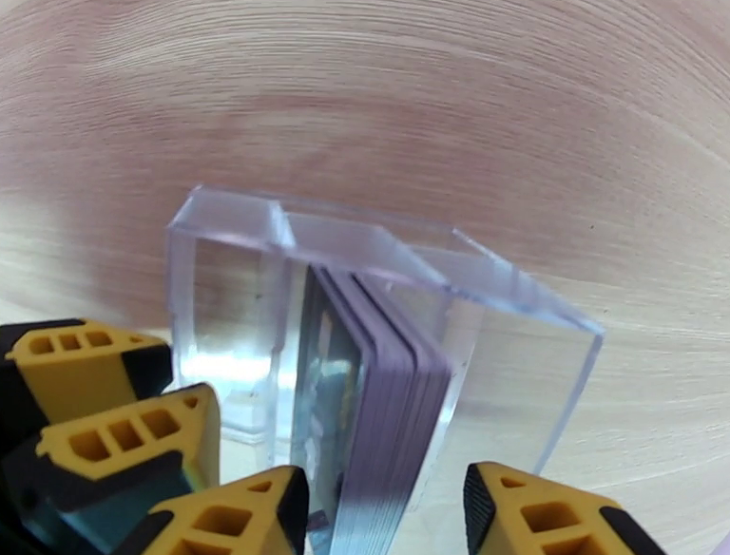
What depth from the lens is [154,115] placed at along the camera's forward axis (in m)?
0.121

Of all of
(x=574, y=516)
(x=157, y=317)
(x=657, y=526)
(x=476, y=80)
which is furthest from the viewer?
(x=657, y=526)

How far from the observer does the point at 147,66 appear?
115mm

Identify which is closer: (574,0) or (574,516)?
(574,516)

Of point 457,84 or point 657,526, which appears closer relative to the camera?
point 457,84

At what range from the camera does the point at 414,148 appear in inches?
4.78

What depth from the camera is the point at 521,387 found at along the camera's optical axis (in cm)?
14.5

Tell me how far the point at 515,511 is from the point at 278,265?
10.4 centimetres

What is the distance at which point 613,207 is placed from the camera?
12.1 cm

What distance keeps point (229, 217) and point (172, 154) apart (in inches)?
1.42

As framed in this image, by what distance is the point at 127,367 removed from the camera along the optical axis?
0.378ft

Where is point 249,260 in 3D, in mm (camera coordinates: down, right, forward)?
(-6, -40, 135)

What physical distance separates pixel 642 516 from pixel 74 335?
32.0 cm

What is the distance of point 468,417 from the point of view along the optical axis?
151 mm

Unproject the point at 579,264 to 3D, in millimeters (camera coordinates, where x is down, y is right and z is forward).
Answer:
(-5, 77, 129)

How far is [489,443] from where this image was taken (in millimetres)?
154

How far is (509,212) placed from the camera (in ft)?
0.411

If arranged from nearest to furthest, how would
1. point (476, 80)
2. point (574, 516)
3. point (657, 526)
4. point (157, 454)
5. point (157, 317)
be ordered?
point (574, 516) < point (157, 454) < point (476, 80) < point (157, 317) < point (657, 526)

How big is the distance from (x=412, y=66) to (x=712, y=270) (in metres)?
0.153

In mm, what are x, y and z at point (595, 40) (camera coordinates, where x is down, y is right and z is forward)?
(-85, 80, 103)

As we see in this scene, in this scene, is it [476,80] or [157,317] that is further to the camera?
[157,317]

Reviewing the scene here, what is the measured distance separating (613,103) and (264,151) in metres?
0.123

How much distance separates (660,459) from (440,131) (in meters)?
0.209
